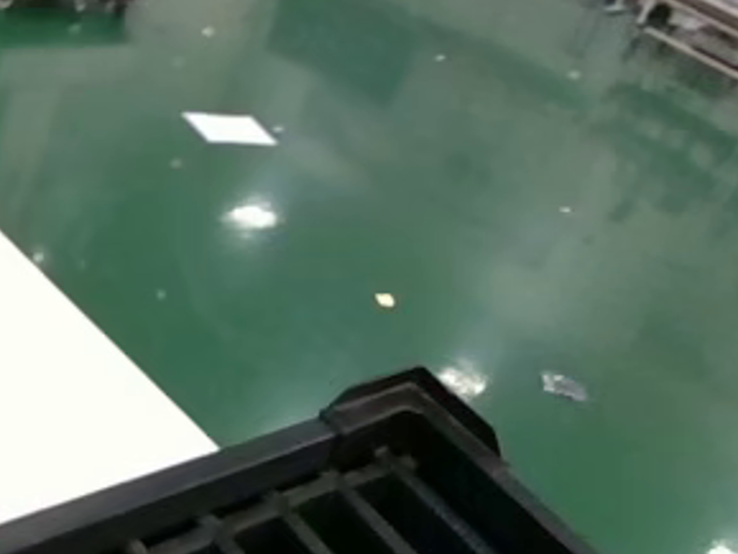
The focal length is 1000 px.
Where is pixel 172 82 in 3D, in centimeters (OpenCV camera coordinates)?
(-62.2, -61.7, 313.0)

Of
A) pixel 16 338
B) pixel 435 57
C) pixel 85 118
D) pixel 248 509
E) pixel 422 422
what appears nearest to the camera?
pixel 248 509

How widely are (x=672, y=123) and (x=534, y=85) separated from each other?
0.822 metres

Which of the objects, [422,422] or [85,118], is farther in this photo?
[85,118]

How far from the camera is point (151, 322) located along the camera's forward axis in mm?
2060

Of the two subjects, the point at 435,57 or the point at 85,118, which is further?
the point at 435,57

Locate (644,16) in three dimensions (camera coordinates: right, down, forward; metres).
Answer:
(1.806, -1.708, 6.405)

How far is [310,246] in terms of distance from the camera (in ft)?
8.368

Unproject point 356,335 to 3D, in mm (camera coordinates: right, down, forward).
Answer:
(-28, 127, 2270)

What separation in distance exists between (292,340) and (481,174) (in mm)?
1413

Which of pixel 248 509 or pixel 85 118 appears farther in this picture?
pixel 85 118

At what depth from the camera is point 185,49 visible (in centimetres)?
343.1

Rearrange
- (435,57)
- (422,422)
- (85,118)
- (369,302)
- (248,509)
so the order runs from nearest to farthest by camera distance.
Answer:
1. (248,509)
2. (422,422)
3. (369,302)
4. (85,118)
5. (435,57)

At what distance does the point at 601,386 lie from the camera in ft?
8.072

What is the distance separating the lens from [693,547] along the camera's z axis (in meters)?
2.042

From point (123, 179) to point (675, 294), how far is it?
1.703m

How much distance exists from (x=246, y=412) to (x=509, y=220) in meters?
1.456

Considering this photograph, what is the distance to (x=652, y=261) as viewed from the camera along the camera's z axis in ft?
10.764

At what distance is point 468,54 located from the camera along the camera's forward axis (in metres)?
4.653

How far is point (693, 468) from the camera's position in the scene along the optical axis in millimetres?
2297

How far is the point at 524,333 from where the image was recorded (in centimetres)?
255.7

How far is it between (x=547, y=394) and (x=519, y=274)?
22.41 inches

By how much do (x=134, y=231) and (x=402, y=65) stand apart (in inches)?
81.53
